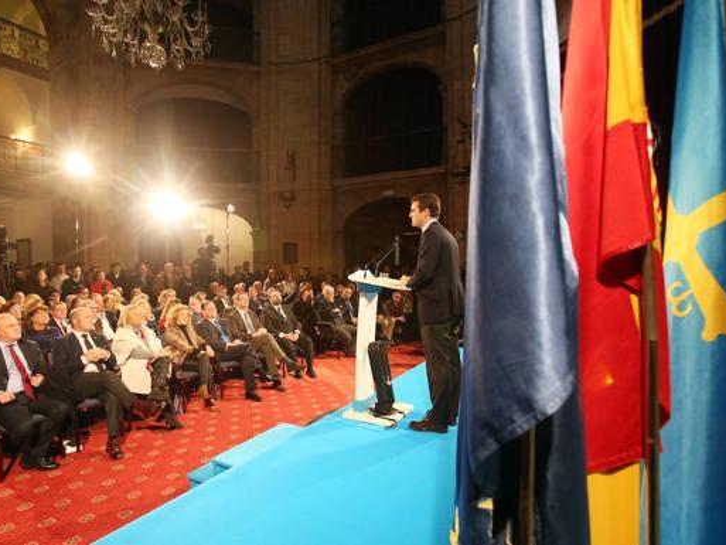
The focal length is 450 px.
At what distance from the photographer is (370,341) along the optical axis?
359 centimetres

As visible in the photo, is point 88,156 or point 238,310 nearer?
point 238,310

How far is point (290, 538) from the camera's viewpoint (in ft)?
6.62

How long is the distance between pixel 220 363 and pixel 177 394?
70 cm

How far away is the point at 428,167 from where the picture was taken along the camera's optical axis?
13.0 meters

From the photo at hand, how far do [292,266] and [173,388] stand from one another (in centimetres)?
884

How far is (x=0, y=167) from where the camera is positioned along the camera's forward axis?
12000mm

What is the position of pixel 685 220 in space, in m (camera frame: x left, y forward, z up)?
(-0.93, 1.31, 0.15)

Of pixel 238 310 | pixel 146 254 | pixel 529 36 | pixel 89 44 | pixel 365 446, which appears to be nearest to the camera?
pixel 529 36

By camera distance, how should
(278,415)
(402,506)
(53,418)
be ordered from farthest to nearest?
1. (278,415)
2. (53,418)
3. (402,506)

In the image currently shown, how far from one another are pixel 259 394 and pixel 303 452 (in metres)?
3.53

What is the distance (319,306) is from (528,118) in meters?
8.06

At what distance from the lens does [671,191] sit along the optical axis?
1364mm

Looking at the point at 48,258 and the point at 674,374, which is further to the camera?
the point at 48,258

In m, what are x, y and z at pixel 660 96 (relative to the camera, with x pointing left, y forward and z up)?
(-1.79, 2.75, 1.06)

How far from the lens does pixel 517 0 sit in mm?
1019

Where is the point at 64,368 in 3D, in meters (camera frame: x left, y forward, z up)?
(2.79, 4.19, -0.90)

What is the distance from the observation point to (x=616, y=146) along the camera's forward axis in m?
1.12

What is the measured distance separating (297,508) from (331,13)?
1507 cm

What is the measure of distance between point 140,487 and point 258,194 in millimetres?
11866

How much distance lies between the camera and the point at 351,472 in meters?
2.62

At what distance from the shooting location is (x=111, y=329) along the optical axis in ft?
20.7

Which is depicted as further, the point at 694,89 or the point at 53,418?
the point at 53,418
